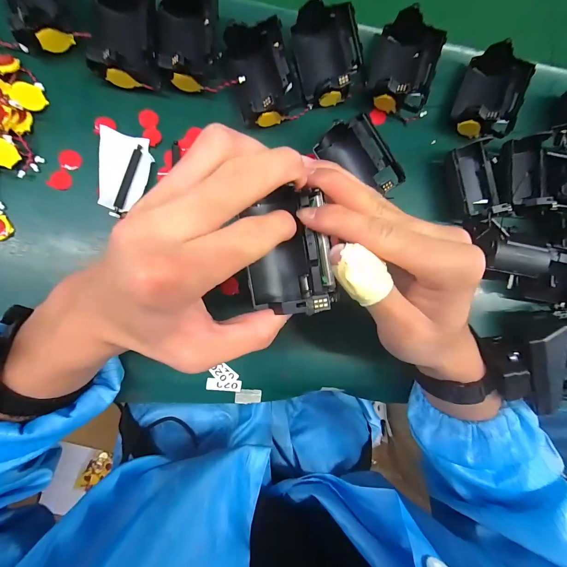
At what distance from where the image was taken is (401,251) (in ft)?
0.495

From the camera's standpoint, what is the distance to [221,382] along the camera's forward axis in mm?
258

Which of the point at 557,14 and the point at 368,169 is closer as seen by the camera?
the point at 368,169

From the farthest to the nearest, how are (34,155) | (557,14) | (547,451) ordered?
(557,14) > (547,451) > (34,155)

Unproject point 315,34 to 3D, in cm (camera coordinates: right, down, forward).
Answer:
(2.8, -21.8, 25.5)

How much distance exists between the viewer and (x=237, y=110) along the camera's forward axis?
0.258 metres

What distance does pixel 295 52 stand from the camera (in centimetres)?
25.7

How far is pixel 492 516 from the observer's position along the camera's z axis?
10.11 inches

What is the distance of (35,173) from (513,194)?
41.9 centimetres

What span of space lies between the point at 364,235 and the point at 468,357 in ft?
0.412

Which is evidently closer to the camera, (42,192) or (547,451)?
(42,192)

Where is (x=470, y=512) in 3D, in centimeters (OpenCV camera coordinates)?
(17.4, 21.2, 26.9)

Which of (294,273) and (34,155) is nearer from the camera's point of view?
(294,273)

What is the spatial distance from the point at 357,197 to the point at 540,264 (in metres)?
0.222

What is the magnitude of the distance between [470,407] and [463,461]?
0.044 meters

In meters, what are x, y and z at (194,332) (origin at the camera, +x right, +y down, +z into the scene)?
(-0.042, 0.023, 0.136)

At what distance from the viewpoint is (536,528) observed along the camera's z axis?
0.763 feet

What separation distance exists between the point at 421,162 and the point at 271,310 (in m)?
0.239

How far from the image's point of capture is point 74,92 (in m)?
0.239

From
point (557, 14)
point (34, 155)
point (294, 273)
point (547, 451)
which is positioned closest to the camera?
point (294, 273)

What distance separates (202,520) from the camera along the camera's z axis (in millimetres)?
220

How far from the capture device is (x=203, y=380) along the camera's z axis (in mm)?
256

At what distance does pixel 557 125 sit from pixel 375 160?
0.697ft
